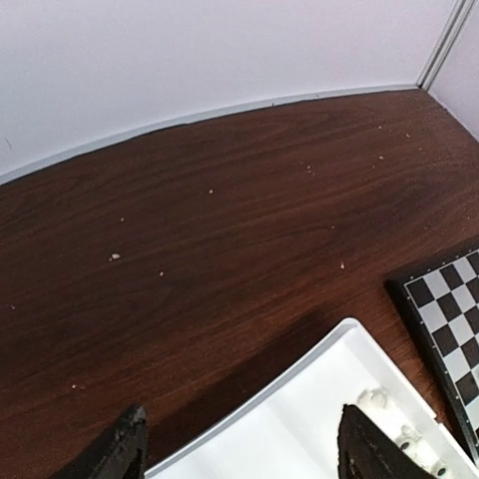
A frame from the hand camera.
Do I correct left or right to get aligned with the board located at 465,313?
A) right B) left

A

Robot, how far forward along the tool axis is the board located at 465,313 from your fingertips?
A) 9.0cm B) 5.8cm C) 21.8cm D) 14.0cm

C

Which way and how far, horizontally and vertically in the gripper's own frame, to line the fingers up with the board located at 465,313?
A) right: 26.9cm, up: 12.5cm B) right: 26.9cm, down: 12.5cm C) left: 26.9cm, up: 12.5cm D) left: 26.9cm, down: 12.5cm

B

